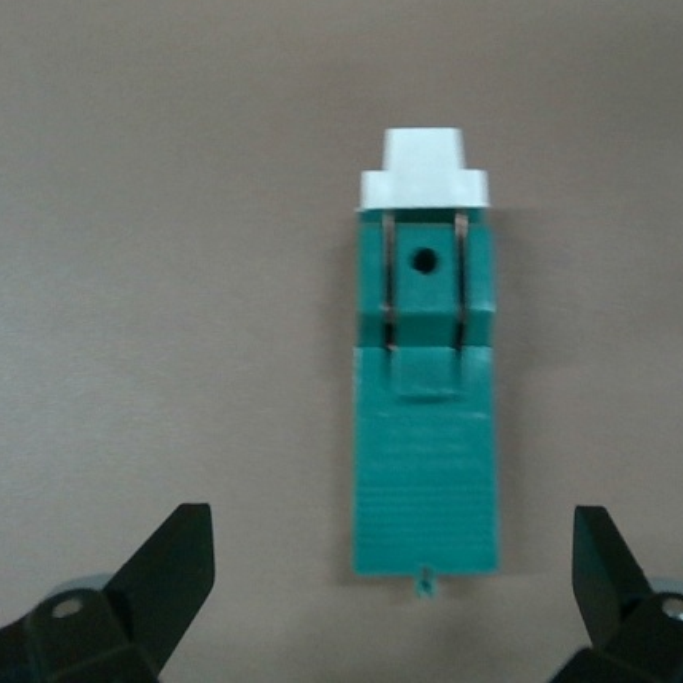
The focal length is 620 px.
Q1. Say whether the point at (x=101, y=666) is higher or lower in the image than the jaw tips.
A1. Lower

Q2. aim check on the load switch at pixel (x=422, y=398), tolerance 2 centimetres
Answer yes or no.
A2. No

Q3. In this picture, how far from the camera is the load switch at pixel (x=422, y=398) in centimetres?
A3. 18.9 centimetres

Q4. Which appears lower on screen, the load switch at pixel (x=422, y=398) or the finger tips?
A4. The finger tips

